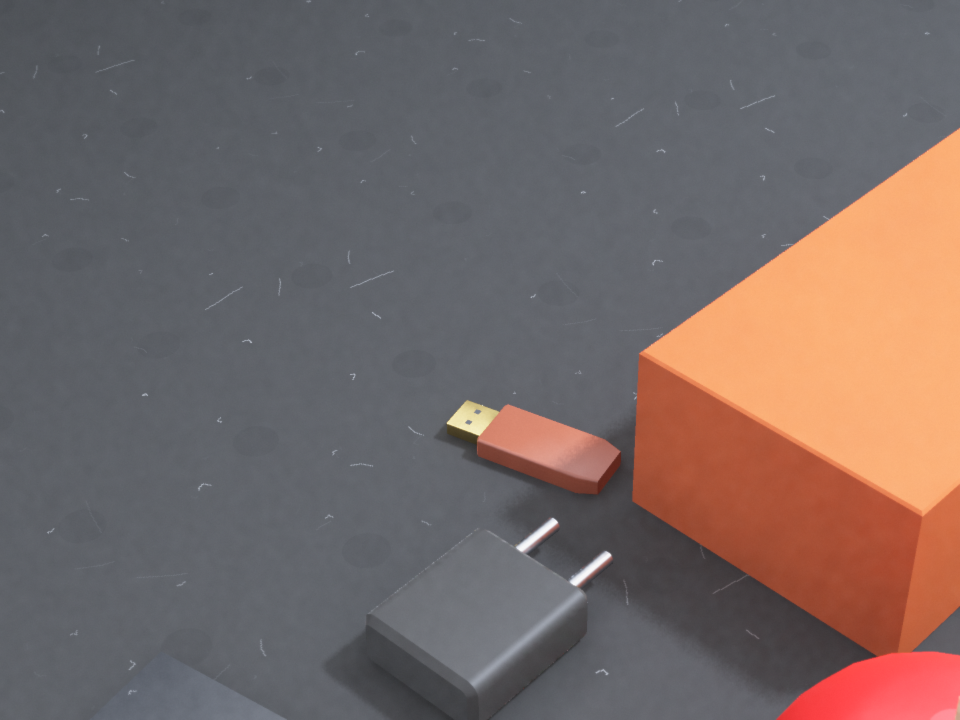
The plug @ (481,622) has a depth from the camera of 481 millimeters.
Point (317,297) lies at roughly 615 millimeters from the camera.
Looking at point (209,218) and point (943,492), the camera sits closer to point (943,492).
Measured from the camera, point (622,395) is 575 millimeters away.
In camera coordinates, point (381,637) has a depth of 483 millimeters.
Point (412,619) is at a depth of 483 millimeters.
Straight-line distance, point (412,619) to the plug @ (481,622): 18 millimeters.
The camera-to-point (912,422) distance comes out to 480 millimeters.
